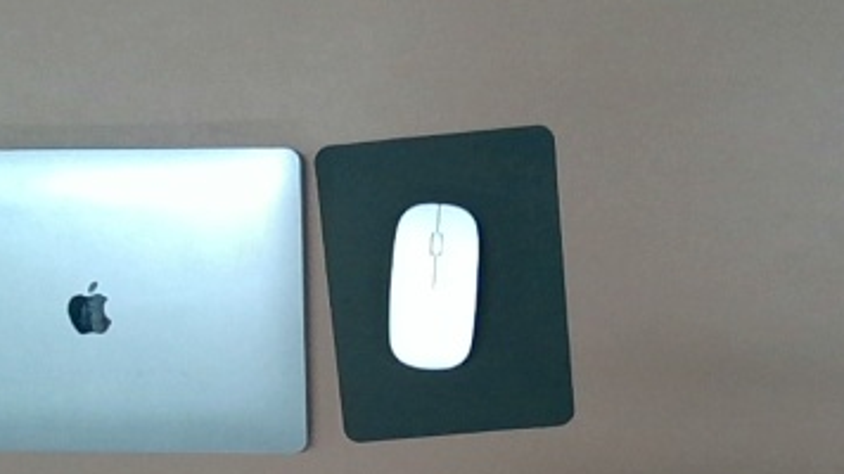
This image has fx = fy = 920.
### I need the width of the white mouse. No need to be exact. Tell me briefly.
The white mouse is approximately 59 mm in width.

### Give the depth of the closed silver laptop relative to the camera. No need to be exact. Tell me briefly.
Looking through the camera, the closed silver laptop is about 639 mm away.

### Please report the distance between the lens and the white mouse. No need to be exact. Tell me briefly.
From the viewpoint of this photo, the white mouse is 623 mm away.

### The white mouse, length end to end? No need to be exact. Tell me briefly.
Based on the photo, the length of the white mouse is estimated at 111 mm.

